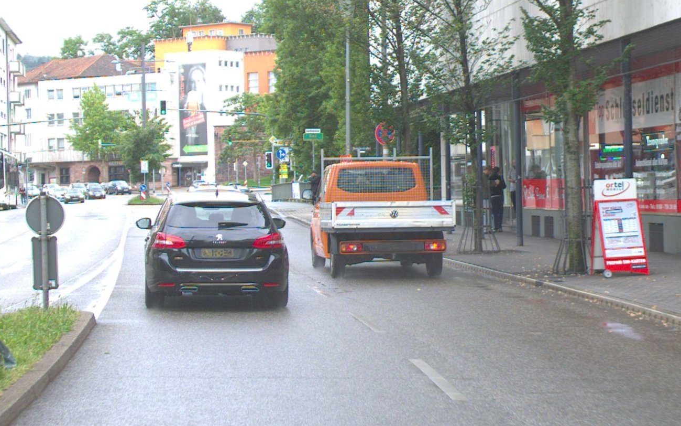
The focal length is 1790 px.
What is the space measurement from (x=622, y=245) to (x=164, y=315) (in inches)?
331

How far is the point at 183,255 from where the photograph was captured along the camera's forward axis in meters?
21.0

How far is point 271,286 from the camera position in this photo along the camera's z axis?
830 inches

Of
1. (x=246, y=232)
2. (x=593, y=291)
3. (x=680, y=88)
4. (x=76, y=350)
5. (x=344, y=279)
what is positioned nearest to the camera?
(x=76, y=350)

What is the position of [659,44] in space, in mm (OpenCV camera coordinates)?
(5024, -2627, 28285)

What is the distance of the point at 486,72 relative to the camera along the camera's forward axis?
36.2 metres

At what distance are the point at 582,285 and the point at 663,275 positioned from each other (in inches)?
75.8

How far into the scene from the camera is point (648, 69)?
29.4 meters

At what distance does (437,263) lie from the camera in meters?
29.5

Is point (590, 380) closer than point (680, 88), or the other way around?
point (590, 380)

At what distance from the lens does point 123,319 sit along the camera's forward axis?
2021 cm

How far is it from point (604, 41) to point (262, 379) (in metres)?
18.8

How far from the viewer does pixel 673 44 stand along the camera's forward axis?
2784 cm

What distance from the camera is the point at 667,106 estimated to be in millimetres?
33825

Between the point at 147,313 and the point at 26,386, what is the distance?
8388 mm

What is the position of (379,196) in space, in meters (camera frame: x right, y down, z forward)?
(0.66, -0.27, 30.43)

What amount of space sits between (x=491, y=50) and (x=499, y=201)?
700 centimetres

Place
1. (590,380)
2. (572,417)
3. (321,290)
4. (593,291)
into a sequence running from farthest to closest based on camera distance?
(321,290) → (593,291) → (590,380) → (572,417)

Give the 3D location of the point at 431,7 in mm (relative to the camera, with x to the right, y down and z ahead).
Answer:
(2220, -4997, 43899)

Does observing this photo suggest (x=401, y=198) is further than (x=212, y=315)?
Yes

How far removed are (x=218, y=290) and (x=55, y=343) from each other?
5.67 m

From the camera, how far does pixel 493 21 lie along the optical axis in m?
42.0

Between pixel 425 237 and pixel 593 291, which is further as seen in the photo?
pixel 425 237
